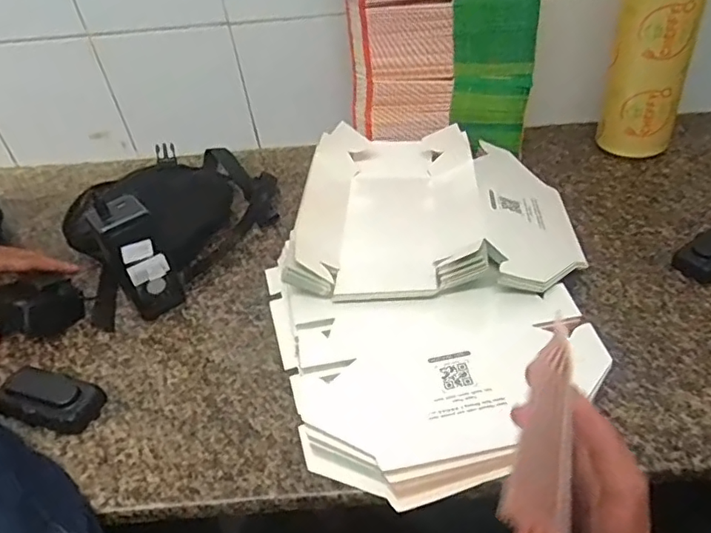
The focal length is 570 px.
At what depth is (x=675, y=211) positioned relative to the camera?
726mm

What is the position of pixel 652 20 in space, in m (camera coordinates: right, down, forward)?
(0.389, -0.323, 0.723)

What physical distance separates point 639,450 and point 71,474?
0.501 meters

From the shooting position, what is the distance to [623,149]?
84.9 cm

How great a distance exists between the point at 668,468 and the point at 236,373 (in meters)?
0.411

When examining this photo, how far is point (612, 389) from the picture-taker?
527mm

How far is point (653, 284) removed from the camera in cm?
62.4

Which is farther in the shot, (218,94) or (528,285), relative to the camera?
(218,94)

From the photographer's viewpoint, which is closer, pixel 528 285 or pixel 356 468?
pixel 356 468

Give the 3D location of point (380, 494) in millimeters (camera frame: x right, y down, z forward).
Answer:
(22, 192, 480)

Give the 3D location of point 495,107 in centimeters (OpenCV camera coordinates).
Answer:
(19.5, -21.9, 77.5)

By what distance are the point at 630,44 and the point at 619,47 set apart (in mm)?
23

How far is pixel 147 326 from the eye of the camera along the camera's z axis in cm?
66.6

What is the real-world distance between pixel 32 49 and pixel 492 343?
2.623 feet

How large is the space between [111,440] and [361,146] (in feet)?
1.508

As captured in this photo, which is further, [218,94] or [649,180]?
[218,94]

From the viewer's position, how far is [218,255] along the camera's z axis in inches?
29.57

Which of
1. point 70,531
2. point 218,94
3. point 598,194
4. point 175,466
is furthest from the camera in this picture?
point 218,94

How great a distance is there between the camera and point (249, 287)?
698 mm

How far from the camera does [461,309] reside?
0.583m

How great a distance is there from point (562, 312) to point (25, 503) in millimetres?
505

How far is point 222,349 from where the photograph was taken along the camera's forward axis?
24.63 inches

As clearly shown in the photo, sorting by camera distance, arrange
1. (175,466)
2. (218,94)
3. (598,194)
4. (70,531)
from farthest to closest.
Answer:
(218,94), (598,194), (175,466), (70,531)
